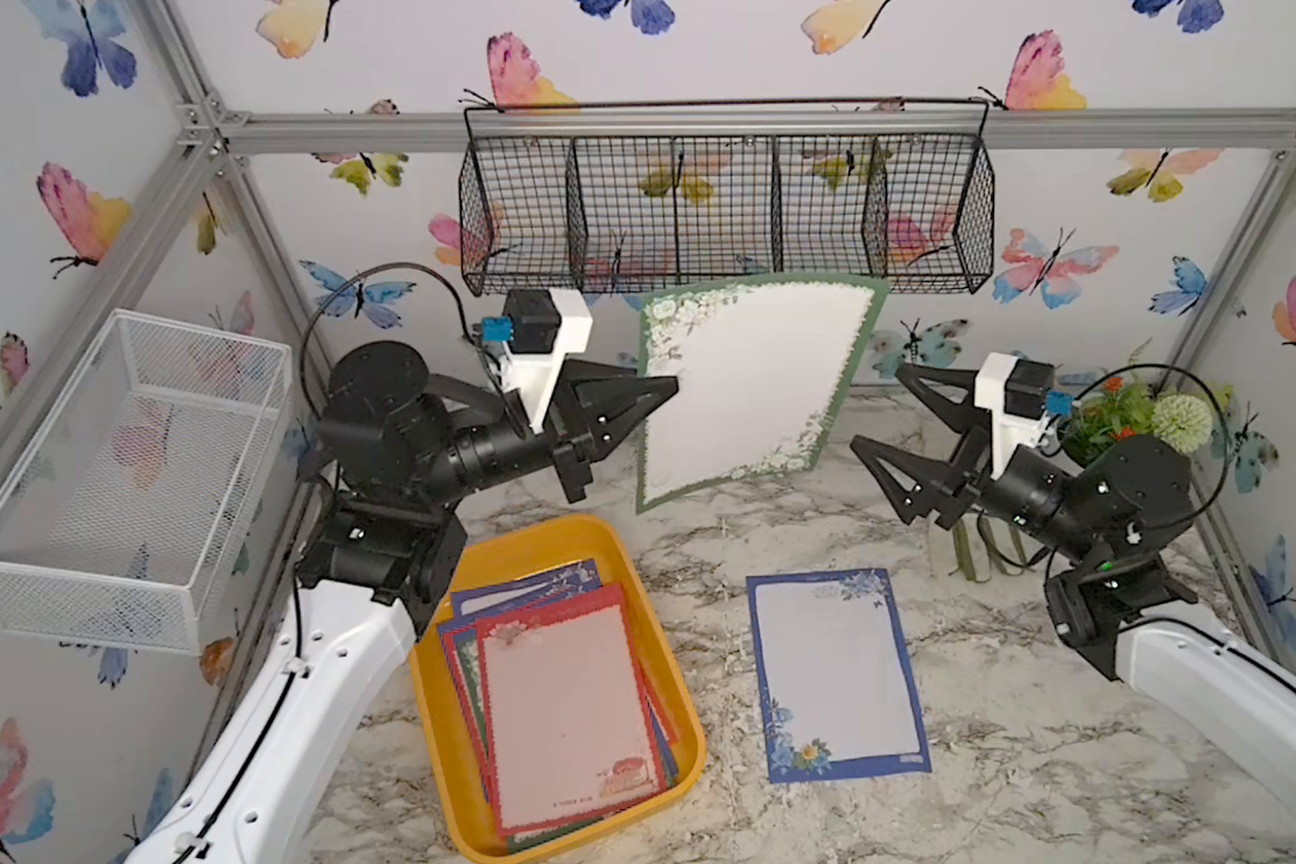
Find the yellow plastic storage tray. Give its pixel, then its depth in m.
(568, 542), 0.999 m
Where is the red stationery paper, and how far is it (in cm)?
(556, 675), 130.1 cm
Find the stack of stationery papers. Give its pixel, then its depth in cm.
(550, 678), 129.5 cm
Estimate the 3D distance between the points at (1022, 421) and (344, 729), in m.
0.47
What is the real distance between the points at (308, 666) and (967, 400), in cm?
51.1
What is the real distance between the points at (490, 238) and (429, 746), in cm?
57.2
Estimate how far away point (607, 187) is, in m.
0.99
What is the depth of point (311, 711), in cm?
46.3
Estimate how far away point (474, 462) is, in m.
0.57
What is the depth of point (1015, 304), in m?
1.16
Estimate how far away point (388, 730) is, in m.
0.92
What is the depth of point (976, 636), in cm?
99.5
